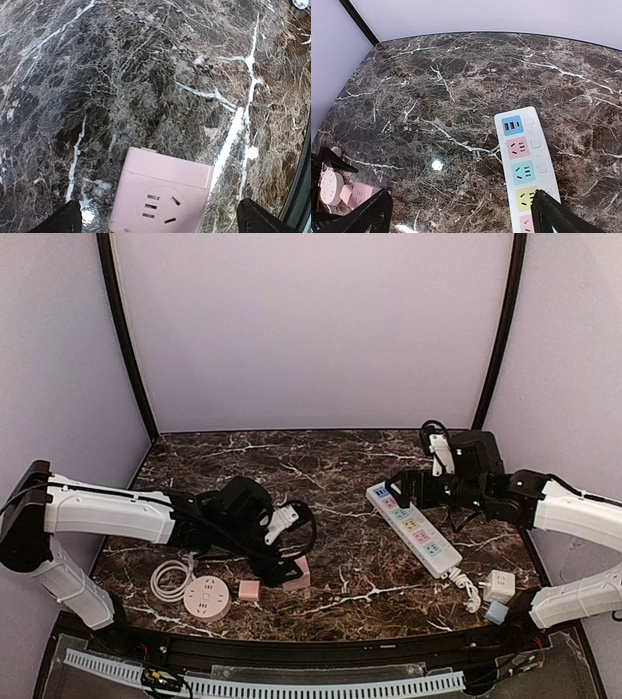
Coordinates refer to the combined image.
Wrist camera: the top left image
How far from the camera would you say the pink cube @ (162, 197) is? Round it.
~0.11 m
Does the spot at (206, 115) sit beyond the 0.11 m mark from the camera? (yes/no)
yes
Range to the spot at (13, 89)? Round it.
~0.18 m
